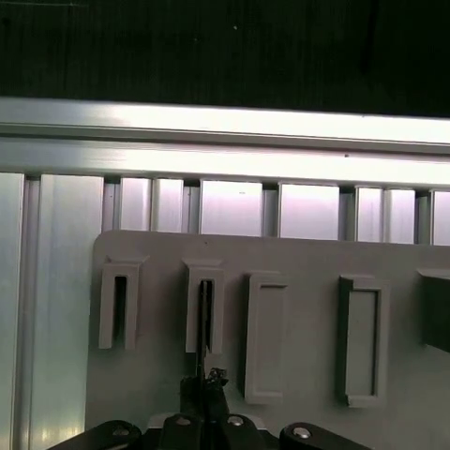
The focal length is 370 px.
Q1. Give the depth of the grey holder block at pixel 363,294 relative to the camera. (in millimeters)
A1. 171 mm

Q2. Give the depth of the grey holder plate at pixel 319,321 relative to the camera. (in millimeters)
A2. 179 mm

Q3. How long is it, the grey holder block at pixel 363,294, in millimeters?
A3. 59 mm

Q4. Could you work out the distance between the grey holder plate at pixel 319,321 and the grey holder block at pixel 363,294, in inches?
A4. 0.9 in

